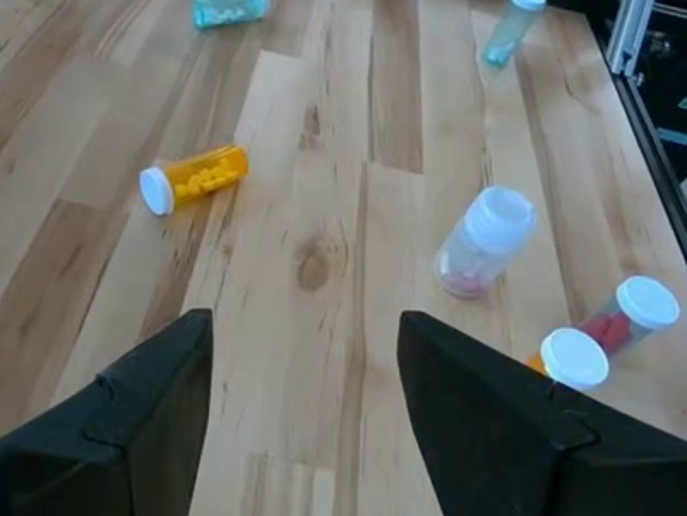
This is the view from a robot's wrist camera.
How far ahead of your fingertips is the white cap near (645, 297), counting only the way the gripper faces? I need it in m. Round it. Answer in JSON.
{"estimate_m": 0.14}
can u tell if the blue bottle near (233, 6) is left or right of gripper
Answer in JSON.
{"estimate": "left"}
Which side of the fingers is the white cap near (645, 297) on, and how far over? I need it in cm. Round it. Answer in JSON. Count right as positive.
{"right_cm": 17}
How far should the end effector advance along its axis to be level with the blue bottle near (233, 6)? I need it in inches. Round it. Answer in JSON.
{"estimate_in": 16}
